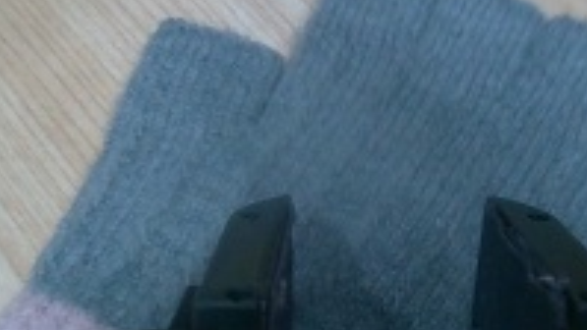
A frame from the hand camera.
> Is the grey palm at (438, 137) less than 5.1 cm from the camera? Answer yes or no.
no
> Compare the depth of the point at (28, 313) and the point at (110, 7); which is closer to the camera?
the point at (28, 313)
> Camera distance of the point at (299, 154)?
11.3 cm
